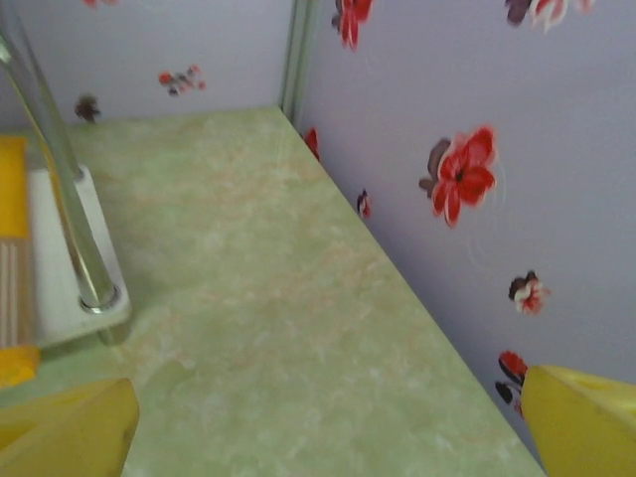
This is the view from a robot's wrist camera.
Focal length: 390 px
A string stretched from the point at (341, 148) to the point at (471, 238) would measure 26.9cm.
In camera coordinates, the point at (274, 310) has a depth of 41.7cm.
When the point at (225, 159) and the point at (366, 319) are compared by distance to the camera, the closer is the point at (366, 319).
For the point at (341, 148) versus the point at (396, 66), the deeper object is the point at (341, 148).
